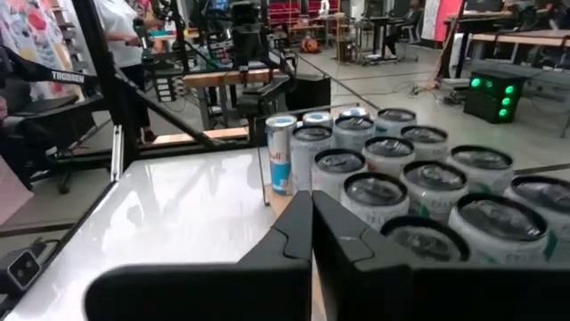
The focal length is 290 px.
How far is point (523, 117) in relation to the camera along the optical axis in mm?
3330

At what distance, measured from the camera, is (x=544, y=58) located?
324.3 centimetres

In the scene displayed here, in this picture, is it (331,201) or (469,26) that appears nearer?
(331,201)

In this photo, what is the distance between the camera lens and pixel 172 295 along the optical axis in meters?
0.037

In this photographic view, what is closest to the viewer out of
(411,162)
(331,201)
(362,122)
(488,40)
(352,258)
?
(352,258)

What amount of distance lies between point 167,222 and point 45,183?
2.580 m

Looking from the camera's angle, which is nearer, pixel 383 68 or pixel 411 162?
pixel 411 162

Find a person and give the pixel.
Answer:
(120,32)

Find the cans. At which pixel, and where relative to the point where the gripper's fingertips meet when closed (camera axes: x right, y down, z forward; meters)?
(403, 178), offset (0.100, -0.002, 0.156)

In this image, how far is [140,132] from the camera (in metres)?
0.844

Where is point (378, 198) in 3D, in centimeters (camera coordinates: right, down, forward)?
(7.8, 3.1, 23.8)

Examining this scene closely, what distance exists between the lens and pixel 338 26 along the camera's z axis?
5.240 m

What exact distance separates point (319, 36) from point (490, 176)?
5.873m

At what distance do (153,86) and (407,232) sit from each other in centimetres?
268.2

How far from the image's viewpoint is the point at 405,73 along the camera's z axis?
4.680m

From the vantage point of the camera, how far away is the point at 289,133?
472 millimetres

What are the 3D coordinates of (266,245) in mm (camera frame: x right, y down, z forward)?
(-4, 19, 66)

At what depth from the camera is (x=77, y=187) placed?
90.27 inches

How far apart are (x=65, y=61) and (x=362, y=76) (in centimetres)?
400.3
